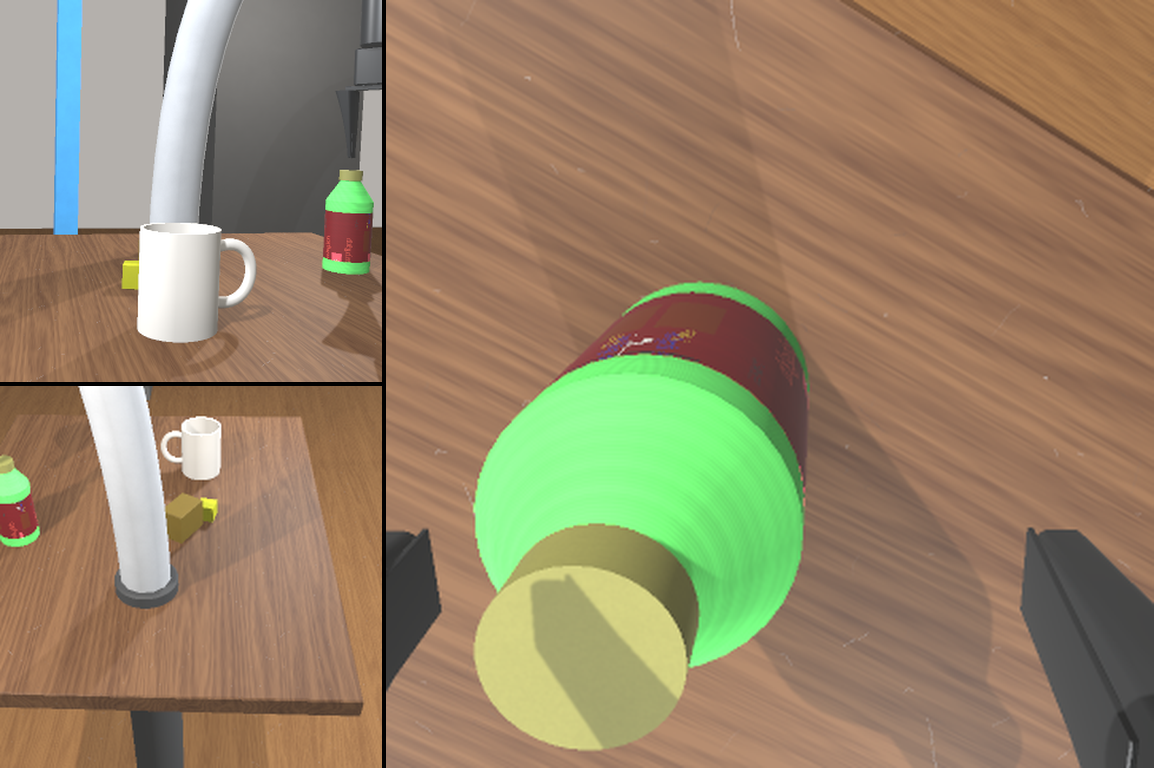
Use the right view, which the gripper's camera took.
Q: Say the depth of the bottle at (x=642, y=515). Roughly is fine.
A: 5 inches.
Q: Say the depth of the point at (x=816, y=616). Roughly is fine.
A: 11 inches.
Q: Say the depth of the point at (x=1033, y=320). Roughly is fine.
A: 9 inches.
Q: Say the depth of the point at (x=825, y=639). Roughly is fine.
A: 11 inches.
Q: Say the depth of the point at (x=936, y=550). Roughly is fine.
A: 10 inches.
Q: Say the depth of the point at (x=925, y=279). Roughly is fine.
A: 9 inches.
